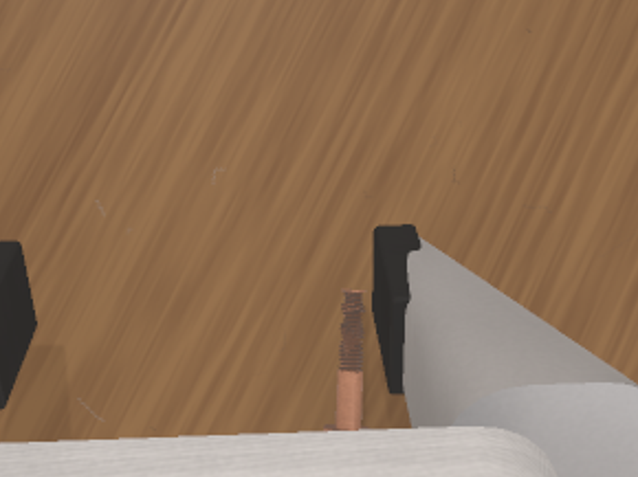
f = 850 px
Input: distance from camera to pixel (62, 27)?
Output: 0.171 metres
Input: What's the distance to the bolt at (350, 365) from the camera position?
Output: 0.163 metres
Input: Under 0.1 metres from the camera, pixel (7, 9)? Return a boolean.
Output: False
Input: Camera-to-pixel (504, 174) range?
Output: 0.173 metres
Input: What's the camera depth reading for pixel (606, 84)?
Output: 0.175 metres
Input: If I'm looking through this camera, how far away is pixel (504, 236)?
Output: 0.173 metres
